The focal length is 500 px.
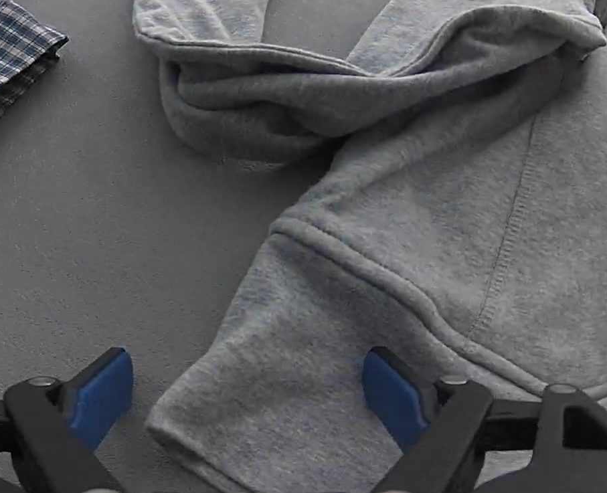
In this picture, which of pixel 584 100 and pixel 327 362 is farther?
pixel 584 100

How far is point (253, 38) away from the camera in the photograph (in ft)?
0.781

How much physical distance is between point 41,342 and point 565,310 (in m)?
0.199

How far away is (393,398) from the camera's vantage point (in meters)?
0.132

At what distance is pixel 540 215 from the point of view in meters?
0.193

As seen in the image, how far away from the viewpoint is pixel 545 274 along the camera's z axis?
0.184 metres

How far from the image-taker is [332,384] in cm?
16.2

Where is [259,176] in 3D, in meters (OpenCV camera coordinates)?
(-0.018, -0.029, 0.203)

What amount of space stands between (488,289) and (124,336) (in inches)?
5.31

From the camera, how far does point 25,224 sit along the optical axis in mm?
182

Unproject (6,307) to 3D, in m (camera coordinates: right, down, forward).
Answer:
(-0.112, 0.024, 0.165)

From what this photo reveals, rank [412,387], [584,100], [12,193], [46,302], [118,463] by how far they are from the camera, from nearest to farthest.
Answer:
1. [412,387]
2. [118,463]
3. [46,302]
4. [12,193]
5. [584,100]

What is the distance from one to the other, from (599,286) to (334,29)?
0.613 feet

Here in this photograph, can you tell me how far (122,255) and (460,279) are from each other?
0.418 feet

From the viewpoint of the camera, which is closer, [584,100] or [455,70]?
[455,70]

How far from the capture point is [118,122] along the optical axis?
0.212m

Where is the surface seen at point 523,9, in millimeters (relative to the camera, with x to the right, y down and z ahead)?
(93, -96, 174)

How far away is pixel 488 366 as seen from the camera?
0.539 feet

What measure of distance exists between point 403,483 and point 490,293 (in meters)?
0.127

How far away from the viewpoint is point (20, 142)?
0.204 metres

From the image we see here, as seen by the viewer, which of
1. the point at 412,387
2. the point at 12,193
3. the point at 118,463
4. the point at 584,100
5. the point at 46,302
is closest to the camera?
the point at 412,387

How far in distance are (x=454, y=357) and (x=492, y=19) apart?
0.420 feet
